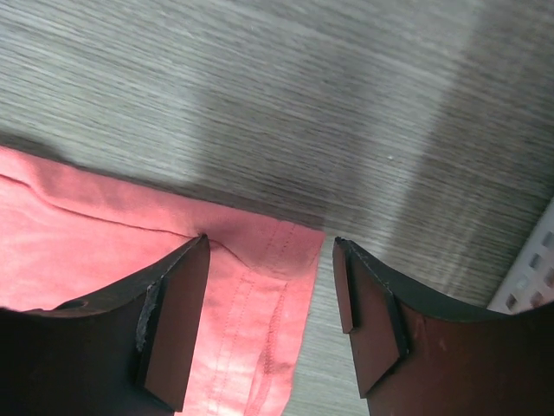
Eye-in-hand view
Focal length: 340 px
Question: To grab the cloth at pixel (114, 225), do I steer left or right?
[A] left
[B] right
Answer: [A]

